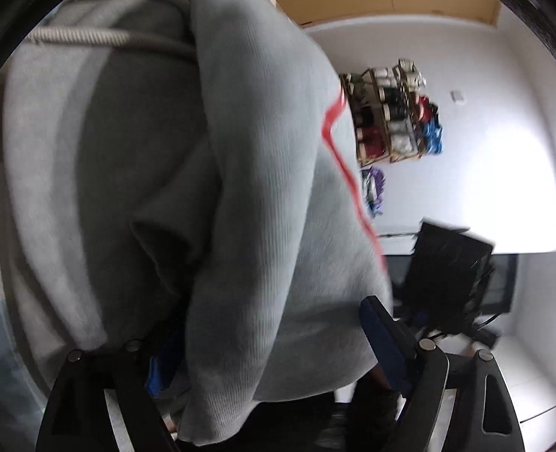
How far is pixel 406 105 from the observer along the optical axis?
1.20m

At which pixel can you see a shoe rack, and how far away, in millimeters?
[391, 120], 1260 millimeters

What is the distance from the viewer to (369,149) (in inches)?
54.10

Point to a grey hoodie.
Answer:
(264, 206)

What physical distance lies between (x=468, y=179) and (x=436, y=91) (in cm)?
69.6

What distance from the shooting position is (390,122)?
49.78 inches

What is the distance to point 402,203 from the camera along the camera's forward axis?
146.9cm

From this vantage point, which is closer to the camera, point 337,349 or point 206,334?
point 206,334

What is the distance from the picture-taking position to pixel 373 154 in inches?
53.89

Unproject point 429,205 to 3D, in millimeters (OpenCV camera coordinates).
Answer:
(1059, -153, 1384)

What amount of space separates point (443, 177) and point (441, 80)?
0.79 m

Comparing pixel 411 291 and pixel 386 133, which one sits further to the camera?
pixel 386 133

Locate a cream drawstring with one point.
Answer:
[104,39]

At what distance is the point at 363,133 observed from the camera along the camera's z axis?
137.4 centimetres

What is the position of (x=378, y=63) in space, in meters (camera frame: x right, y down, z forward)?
(0.799, -1.314, 1.417)

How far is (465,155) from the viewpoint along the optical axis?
1.21 meters

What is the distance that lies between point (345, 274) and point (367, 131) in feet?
4.97

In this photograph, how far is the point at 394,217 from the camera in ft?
4.93

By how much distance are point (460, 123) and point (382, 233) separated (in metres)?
1.06
